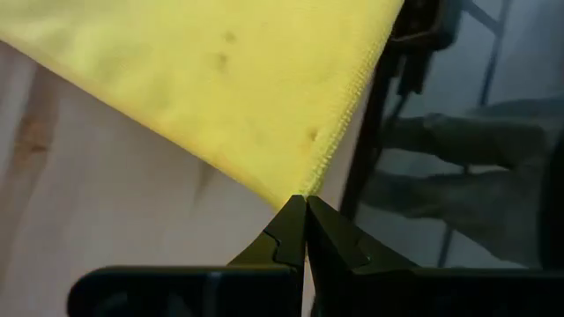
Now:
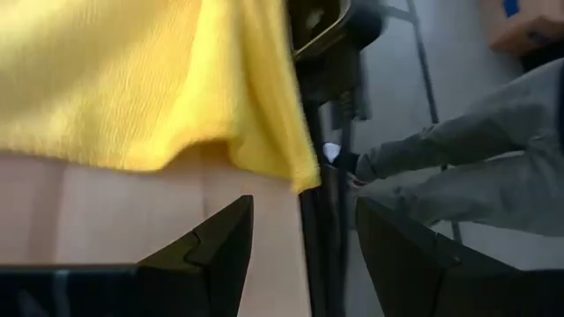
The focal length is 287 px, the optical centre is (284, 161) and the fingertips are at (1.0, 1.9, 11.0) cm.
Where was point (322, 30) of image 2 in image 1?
[416, 32]
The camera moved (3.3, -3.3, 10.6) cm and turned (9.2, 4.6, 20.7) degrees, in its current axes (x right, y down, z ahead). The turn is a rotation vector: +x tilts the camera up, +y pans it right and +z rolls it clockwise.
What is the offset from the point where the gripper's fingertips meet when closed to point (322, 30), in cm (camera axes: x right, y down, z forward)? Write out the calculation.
Same point in image 1: (416, 32)
Lens distortion: small, but the shift is too small to rely on once the turn is undone
Depth by eye ~ 14.0 cm
Right of the camera = (x - centre x) * depth / focal length = (322 - 284) * 14.0 / 287 = 1.9 cm
Down from the camera = (y - centre y) * depth / focal length = (30 - 161) * 14.0 / 287 = -6.4 cm
From the fingertips = (right, down, depth) - fingertips = (1.9, -6.4, 14.0) - (1.0, 1.9, 11.0) = (0.9, -8.3, 3.0) cm
If I closed now, would that point be between the fingertips? no
